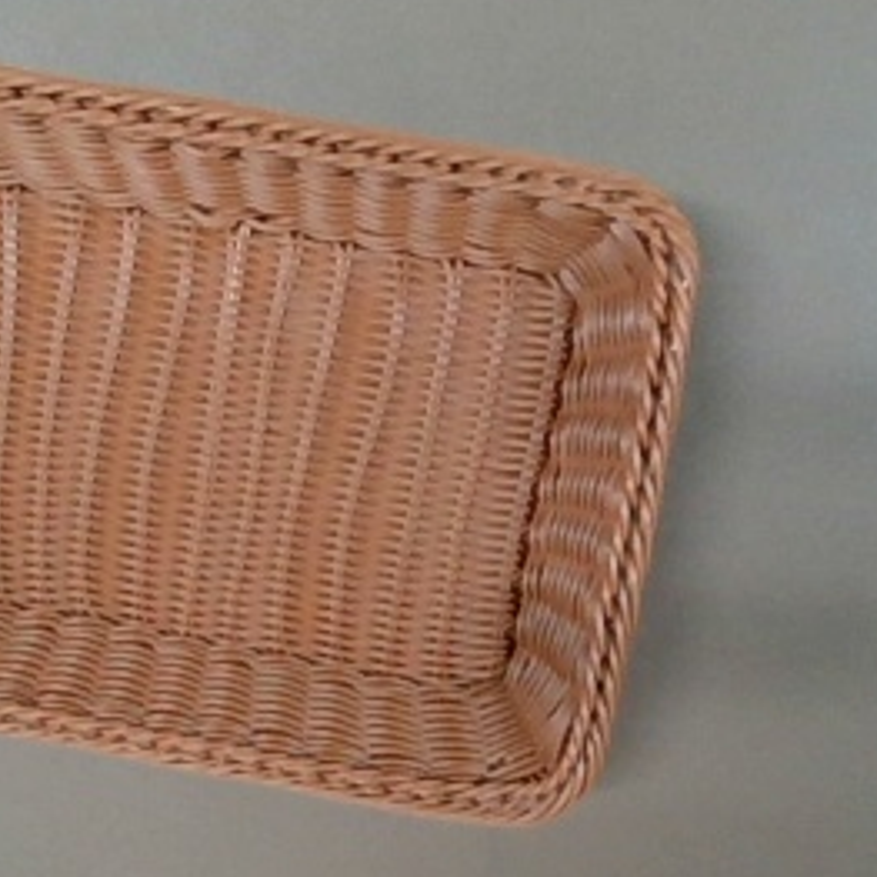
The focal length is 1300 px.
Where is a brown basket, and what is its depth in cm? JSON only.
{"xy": [198, 435], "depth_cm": 53.7}
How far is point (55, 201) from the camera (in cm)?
52.1
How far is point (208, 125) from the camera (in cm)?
46.2
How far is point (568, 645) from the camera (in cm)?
50.9
